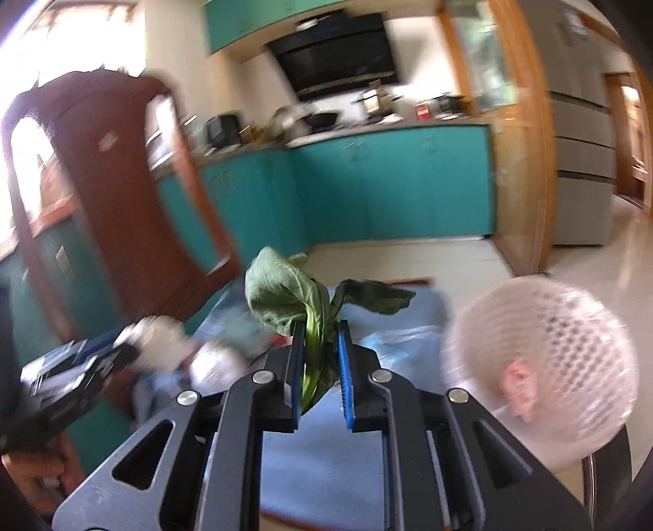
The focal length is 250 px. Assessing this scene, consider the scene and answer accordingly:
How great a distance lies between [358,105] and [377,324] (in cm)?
181.1

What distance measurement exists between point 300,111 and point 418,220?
127.5 cm

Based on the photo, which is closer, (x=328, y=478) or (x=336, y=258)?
(x=328, y=478)

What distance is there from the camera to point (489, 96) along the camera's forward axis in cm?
99.4

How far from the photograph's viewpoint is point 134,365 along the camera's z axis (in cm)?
15.2

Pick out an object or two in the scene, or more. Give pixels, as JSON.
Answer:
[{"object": "white mesh basket", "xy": [543, 360]}]

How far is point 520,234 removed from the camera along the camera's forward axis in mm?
953

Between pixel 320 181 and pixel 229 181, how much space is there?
28.43 inches

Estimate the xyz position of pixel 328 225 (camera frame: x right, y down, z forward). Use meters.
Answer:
(0.037, -0.273, 1.711)

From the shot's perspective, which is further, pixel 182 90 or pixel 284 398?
pixel 182 90

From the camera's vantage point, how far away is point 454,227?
1461 mm

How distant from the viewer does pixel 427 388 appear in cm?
24.3

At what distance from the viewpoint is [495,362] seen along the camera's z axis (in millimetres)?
310

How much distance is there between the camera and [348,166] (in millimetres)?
1485

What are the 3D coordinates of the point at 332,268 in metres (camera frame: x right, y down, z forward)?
(0.055, 0.020, 1.526)

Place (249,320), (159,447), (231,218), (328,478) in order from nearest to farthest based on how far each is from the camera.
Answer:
(159,447)
(328,478)
(249,320)
(231,218)

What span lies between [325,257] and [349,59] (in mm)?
1500

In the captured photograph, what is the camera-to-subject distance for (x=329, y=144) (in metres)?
1.449
